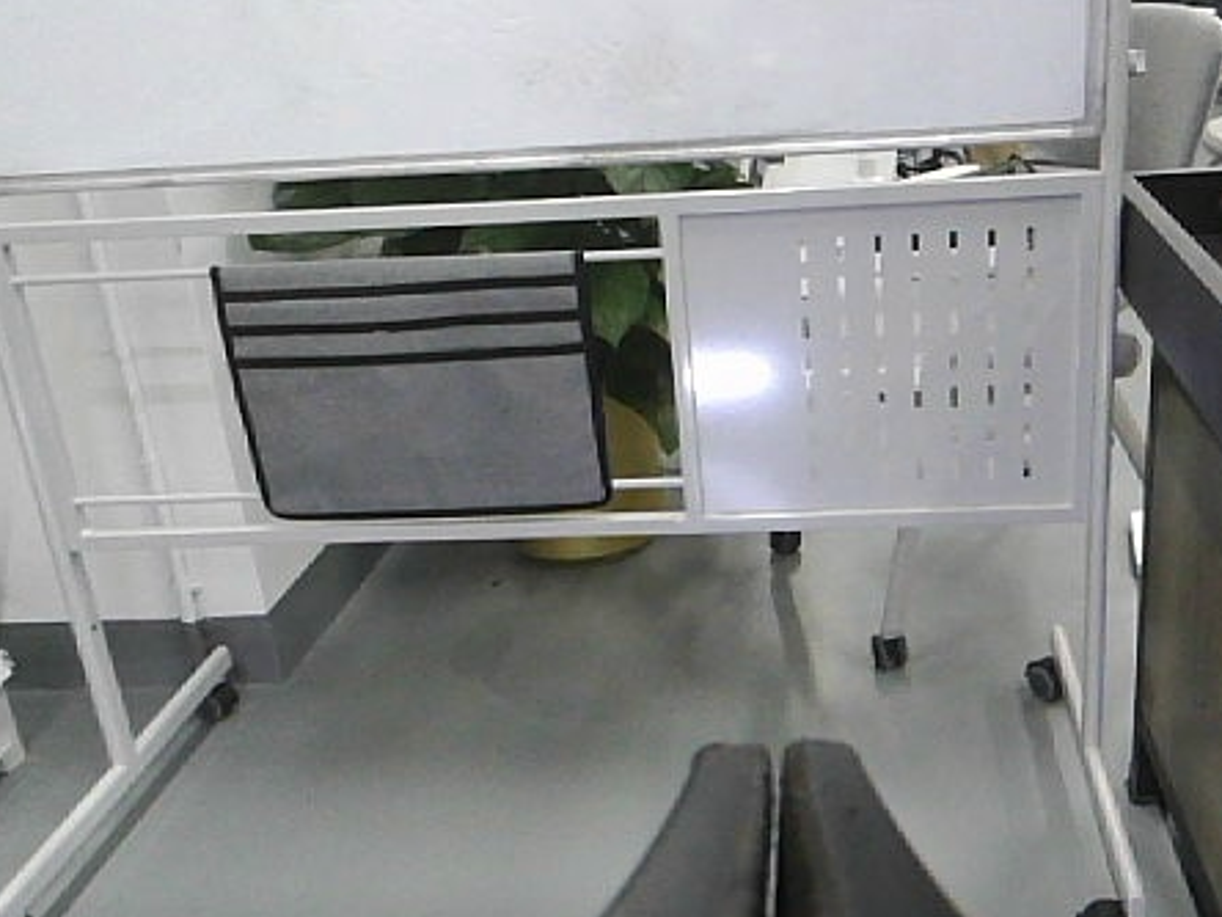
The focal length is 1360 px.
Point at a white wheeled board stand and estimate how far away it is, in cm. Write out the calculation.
Position in the image: (917, 326)
Edges: (17, 426), (1107, 426)
Apparent size = 1107 - 17 = 1090 px
True size ≈ 120.7 cm
Depth = focal length · true size / apparent size = 1360 · 120.7 / 1090 = 150.6 cm
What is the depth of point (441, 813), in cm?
173.9
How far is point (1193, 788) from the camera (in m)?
1.364
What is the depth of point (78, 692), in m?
2.103
